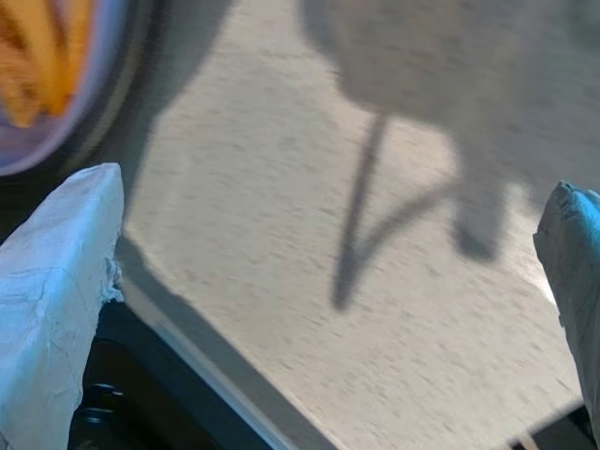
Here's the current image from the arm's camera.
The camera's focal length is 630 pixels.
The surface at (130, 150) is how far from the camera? approximately 286 mm
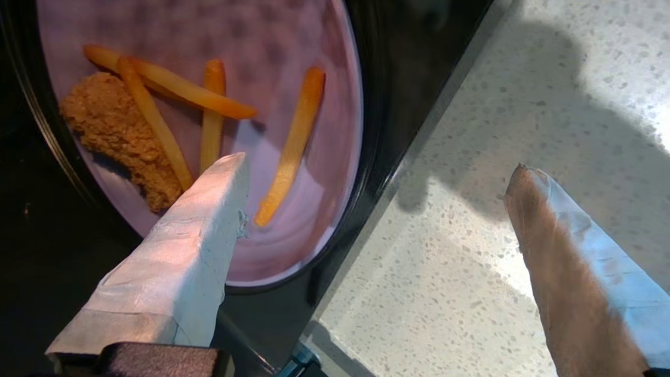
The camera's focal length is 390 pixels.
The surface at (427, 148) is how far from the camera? approximately 207 mm
